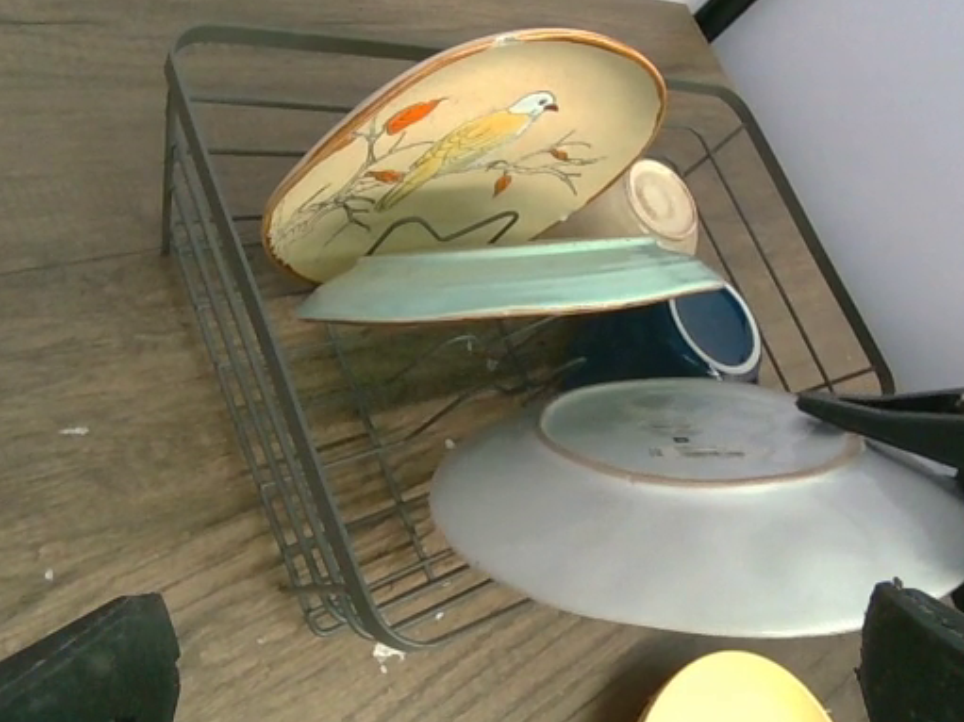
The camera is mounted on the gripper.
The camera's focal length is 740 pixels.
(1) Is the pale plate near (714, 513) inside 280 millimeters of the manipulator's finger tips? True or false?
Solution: True
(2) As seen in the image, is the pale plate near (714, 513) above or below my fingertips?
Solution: Above
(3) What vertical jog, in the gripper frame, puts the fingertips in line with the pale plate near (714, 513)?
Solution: Down: 69 millimeters
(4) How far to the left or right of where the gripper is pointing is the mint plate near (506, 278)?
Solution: Left: 3 millimeters
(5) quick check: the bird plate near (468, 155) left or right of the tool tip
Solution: Left
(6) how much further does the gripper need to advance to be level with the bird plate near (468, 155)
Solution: 292 millimeters
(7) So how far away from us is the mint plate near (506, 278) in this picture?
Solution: 272 millimeters
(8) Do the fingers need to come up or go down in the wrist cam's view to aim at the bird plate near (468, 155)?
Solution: Up
